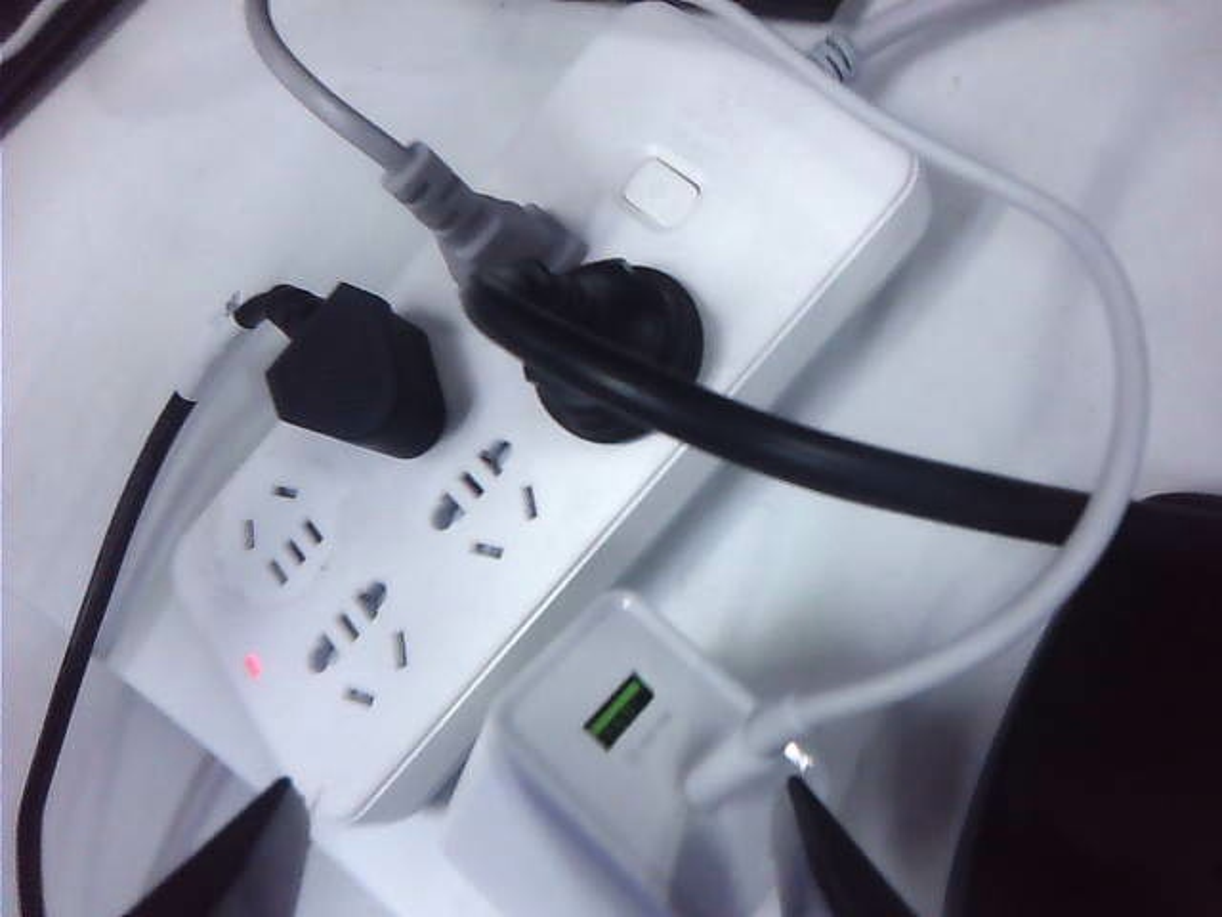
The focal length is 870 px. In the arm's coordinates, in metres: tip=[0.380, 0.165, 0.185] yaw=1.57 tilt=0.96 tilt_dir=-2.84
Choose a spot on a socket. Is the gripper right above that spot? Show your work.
Socket: pixel (697, 167)
Where the gripper would land: (640, 791)
Offset right in the picture: about 0.000 m
Offset up in the picture: about 0.128 m
Picture right, in the arm's axes = (cos(yaw), sin(yaw)) = (cos(1.57), sin(1.57)) = (0.001, 1.000)
Picture up, in the arm's axes = (-sin(yaw), cos(yaw)) = (-1.000, 0.001)
Move = offset right * picture right + offset up * picture up = 0.000 * (0.001, 1.000) + 0.128 * (-1.000, 0.001) = (-0.128, 0.000) m
Target = tip + move = (0.380, 0.165) + (-0.128, 0.000) = (0.252, 0.165) m
Distance to move = sqrt((-0.128)^2 + 0.000^2) = 0.128 m
Lined up (within 0.02 m)? 0.128 >= 0.02, so no
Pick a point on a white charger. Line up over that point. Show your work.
White charger: pixel (569, 816)
Where the gripper would land: (640, 791)
Offset right in the picture: about -0.008 m
Offset up in the picture: about -0.004 m
Picture right, in the arm's axes = (cos(yaw), sin(yaw)) = (cos(1.57), sin(1.57)) = (0.001, 1.000)
Picture up, in the arm's axes = (-sin(yaw), cos(yaw)) = (-1.000, 0.001)
Move = offset right * picture right + offset up * picture up = -0.008 * (0.001, 1.000) + (-0.004) * (-1.000, 0.001) = (0.004, -0.008) m
Target = tip + move = (0.380, 0.165) + (0.004, -0.008) = (0.384, 0.157) m
Distance to move = sqrt(0.004^2 + (-0.008)^2) = 0.009 m
Already lined up (within 0.02 m)? 0.009 < 0.02, so yes
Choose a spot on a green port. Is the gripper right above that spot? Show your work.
Green port: pixel (617, 715)
Where the gripper would land: (640, 791)
Offset right in the picture: about -0.004 m
Offset up in the picture: about 0.010 m
Picture right, in the arm's axes = (cos(yaw), sin(yaw)) = (cos(1.57), sin(1.57)) = (0.001, 1.000)
Picture up, in the arm's axes = (-sin(yaw), cos(yaw)) = (-1.000, 0.001)
Move = offset right * picture right + offset up * picture up = -0.004 * (0.001, 1.000) + 0.010 * (-1.000, 0.001) = (-0.010, -0.004) m
Target = tip + move = (0.380, 0.165) + (-0.010, -0.004) = (0.370, 0.161) m
Distance to move = sqrt((-0.010)^2 + (-0.004)^2) = 0.011 m
Lined up (within 0.02 m)? 0.011 < 0.02, so yes
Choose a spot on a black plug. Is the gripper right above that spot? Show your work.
Black plug: pixel (354, 377)
Where the gripper would land: (640, 791)
Offset right in the picture: about -0.074 m
Offset up in the picture: about 0.082 m
Picture right, in the arm's axes = (cos(yaw), sin(yaw)) = (cos(1.57), sin(1.57)) = (0.001, 1.000)
Picture up, in the arm's axes = (-sin(yaw), cos(yaw)) = (-1.000, 0.001)
Move = offset right * picture right + offset up * picture up = -0.074 * (0.001, 1.000) + 0.082 * (-1.000, 0.001) = (-0.082, -0.074) m
Target = tip + move = (0.380, 0.165) + (-0.082, -0.074) = (0.298, 0.091) m
Distance to move = sqrt((-0.082)^2 + (-0.074)^2) = 0.110 m
Lined up (within 0.02 m)? 0.110 >= 0.02, so no
